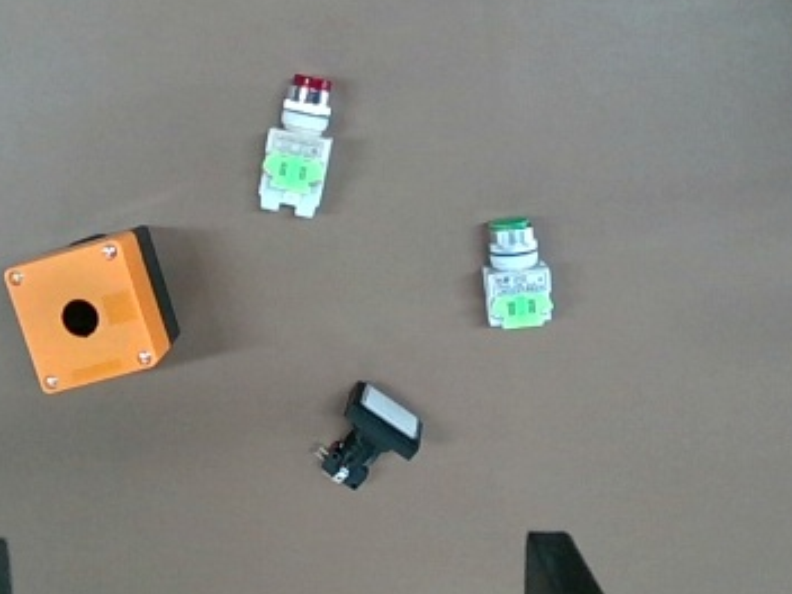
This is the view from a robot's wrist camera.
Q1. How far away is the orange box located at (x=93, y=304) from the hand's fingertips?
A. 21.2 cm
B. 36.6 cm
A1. B. 36.6 cm

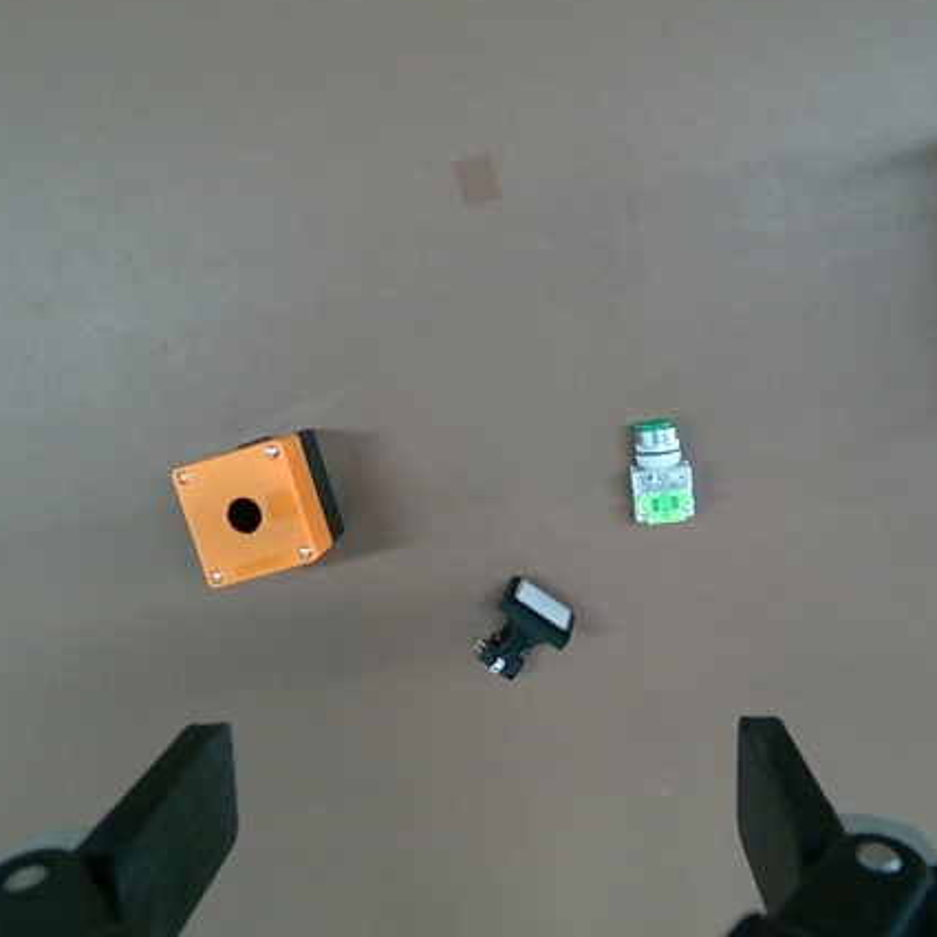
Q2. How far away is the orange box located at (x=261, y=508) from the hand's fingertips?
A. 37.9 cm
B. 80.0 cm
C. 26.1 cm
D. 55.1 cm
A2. A. 37.9 cm

